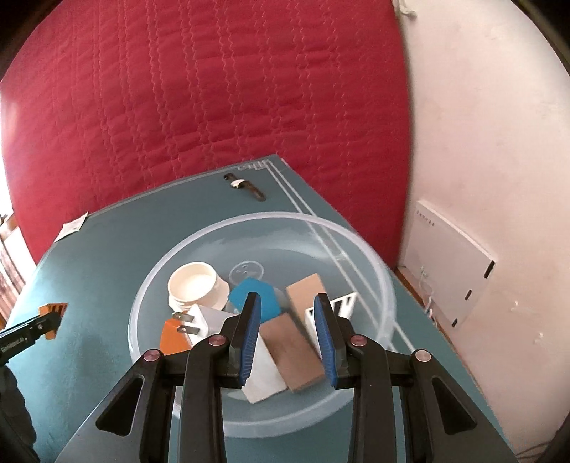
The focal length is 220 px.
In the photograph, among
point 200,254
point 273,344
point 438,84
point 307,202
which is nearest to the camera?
point 273,344

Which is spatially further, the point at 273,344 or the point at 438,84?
the point at 438,84

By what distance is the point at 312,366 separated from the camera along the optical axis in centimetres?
13.1

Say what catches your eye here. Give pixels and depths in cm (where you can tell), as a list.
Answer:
- tan blocks (298, 353): 14.0 cm
- white charger (205, 319): 13.3 cm
- white cup (196, 283): 19.4 cm
- wristwatch (246, 186): 39.4 cm
- clear bowl (363, 246)

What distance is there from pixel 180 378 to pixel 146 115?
65.1 centimetres

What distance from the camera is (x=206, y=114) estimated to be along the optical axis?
1.609ft

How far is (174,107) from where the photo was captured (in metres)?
0.456

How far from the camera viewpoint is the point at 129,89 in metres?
0.379

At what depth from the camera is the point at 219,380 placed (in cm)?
6.3

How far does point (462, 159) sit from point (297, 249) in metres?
0.627

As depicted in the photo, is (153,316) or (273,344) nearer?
(273,344)

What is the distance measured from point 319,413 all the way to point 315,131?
0.643 metres

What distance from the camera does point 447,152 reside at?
52.2 cm

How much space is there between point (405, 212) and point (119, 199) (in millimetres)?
1057

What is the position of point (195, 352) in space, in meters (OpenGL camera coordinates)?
(-0.033, -0.040, -0.068)

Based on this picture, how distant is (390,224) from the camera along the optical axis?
2.730 feet

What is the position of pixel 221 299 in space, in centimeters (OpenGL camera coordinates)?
(-6.0, -5.4, -19.6)

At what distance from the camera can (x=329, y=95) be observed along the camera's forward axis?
52.4cm
